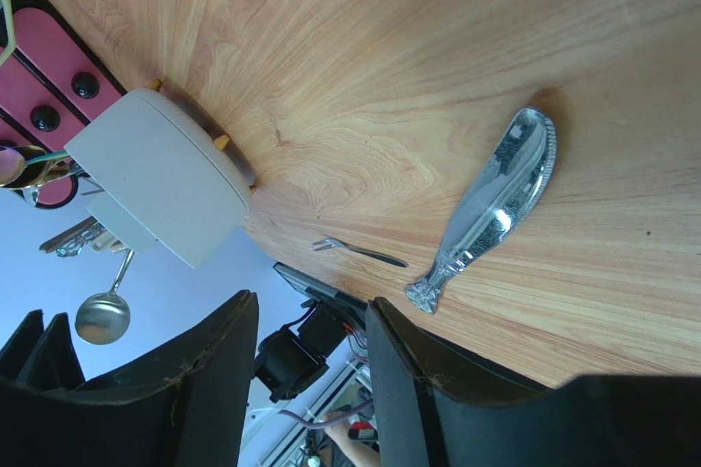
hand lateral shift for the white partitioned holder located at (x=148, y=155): Left 4.7 inches.
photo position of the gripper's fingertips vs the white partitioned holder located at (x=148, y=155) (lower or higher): Lower.
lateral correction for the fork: Right.
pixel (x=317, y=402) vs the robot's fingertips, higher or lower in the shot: Lower.
